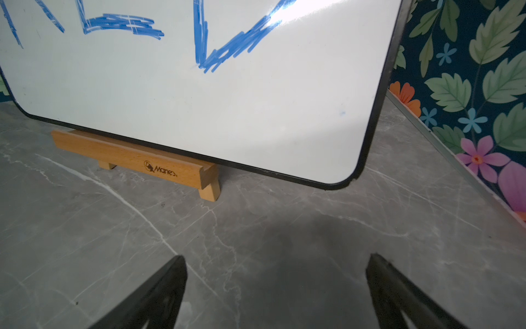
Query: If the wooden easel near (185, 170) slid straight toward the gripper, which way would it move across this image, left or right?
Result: right
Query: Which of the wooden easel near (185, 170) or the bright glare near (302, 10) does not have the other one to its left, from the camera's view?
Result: the wooden easel
